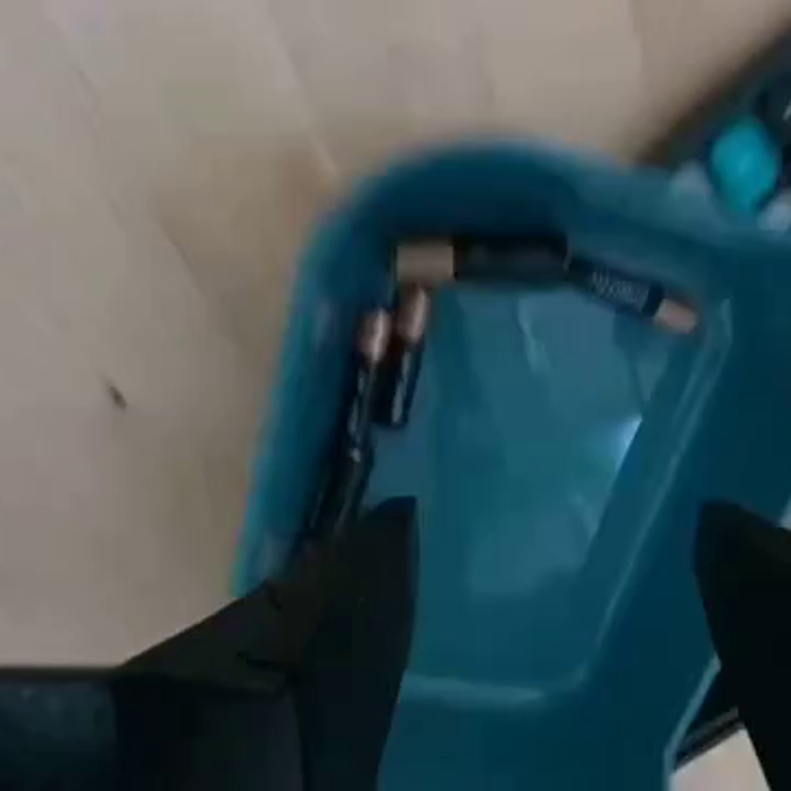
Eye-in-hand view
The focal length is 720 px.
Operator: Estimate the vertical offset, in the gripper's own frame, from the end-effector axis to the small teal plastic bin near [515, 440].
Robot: The gripper's vertical error to the small teal plastic bin near [515, 440], expressed in its own frame, is 3.6 cm down.
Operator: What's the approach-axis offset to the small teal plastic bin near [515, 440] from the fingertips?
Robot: The fingertips would draw even with the small teal plastic bin near [515, 440] after a forward move of 11.3 cm.
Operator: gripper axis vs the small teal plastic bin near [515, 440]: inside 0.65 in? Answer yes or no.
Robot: no
